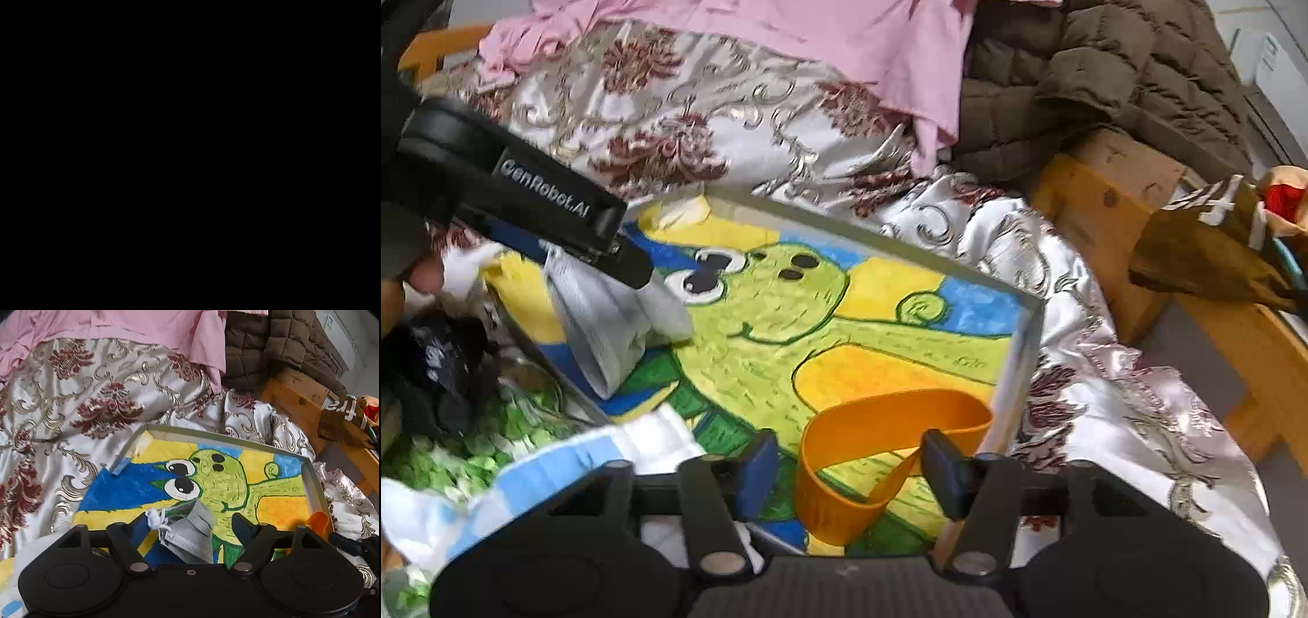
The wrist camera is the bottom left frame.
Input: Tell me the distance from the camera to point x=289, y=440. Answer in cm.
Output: 38.3 cm
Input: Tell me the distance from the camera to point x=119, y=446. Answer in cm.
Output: 32.6 cm
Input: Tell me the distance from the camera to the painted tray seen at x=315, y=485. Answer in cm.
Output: 27.4 cm
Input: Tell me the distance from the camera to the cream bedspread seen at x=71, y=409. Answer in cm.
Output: 29.5 cm
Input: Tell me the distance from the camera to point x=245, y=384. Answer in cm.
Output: 56.3 cm
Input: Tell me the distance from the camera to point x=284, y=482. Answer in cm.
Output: 30.1 cm
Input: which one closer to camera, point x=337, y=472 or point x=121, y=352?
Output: Point x=337, y=472
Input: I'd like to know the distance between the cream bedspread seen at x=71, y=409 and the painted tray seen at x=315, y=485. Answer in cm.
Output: 51.3 cm
